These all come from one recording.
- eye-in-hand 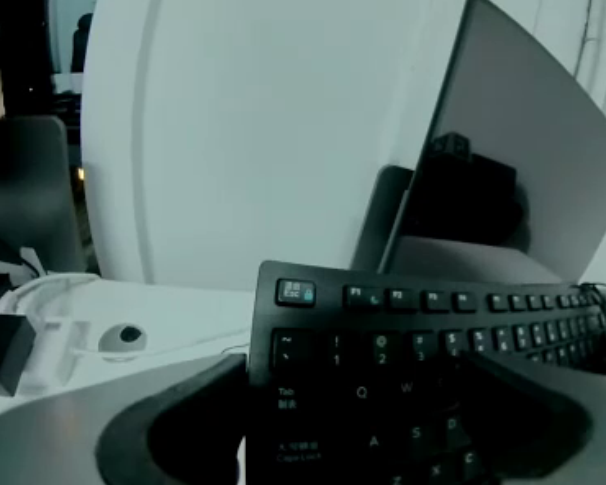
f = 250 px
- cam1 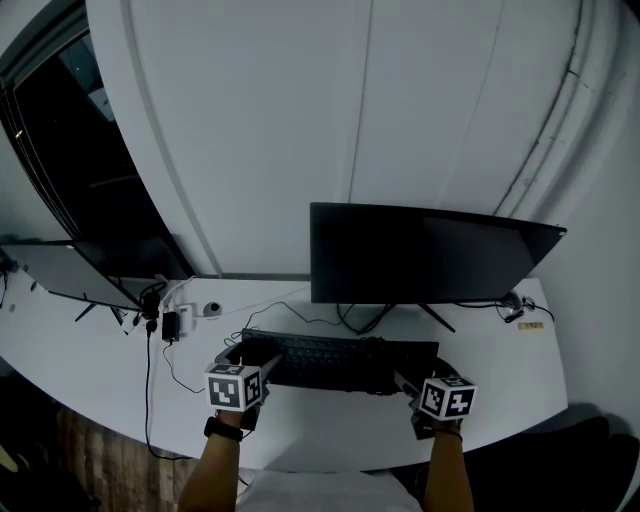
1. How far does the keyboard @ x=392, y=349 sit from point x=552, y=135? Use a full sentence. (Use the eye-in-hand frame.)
The vector from point x=552, y=135 to the keyboard @ x=392, y=349 has a length of 36.7 cm.
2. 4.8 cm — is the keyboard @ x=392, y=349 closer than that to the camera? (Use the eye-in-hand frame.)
No
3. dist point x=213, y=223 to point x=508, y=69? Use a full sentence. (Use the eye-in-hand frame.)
A string stretched from point x=213, y=223 to point x=508, y=69 would measure 49.3 cm.
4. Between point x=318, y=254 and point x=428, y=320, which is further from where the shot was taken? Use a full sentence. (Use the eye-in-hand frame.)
Comparing point x=428, y=320 with point x=318, y=254, the object at greater depth is point x=318, y=254.
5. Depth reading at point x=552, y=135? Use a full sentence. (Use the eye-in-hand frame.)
From where the picture was taken, point x=552, y=135 is about 21.1 cm away.
